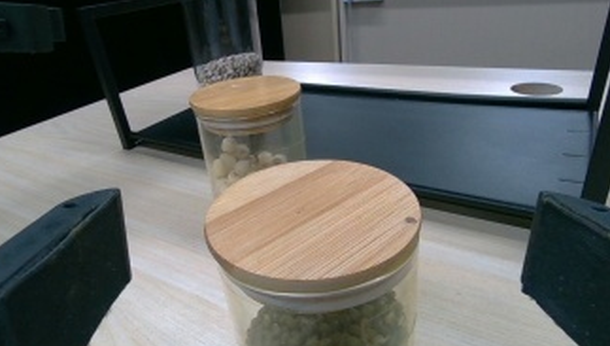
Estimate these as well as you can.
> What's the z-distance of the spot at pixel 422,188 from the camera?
29.8 centimeters
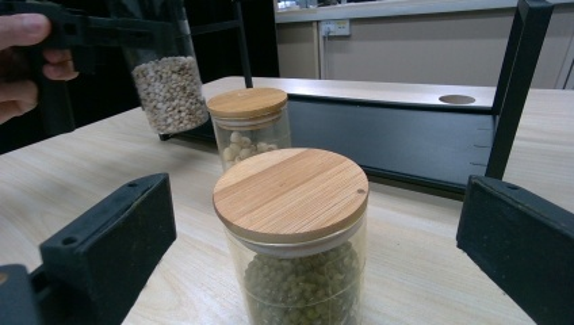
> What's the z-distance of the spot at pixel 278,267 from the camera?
12.4 centimeters
